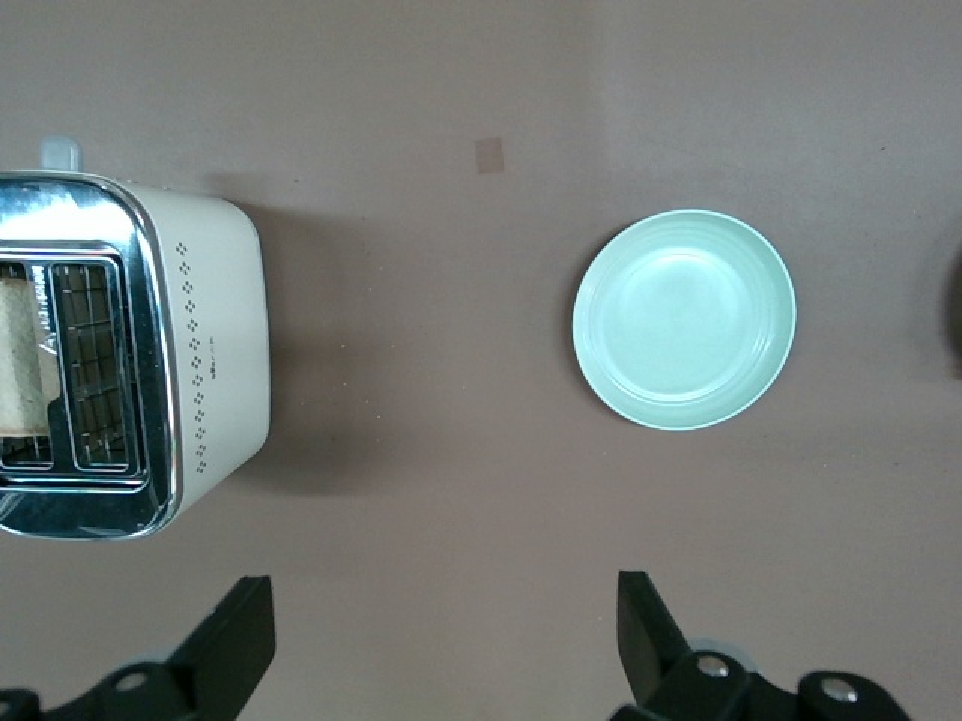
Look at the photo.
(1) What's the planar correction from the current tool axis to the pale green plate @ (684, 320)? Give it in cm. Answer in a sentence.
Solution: Aligning the claw with the pale green plate @ (684, 320) in the gripper frame takes 19.3 cm to the right and 7.2 cm up.
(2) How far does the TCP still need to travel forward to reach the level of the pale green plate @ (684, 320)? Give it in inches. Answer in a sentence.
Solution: Ignoring sideways offset, the pale green plate @ (684, 320) is ahead of the fingertips along the gripper's pointing direction by 14.9 in.
